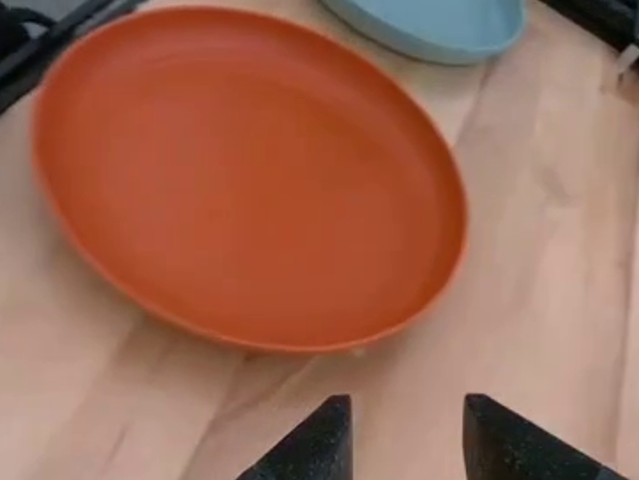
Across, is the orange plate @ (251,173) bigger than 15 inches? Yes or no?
No.

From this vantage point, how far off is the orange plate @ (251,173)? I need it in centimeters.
27.4 centimeters.

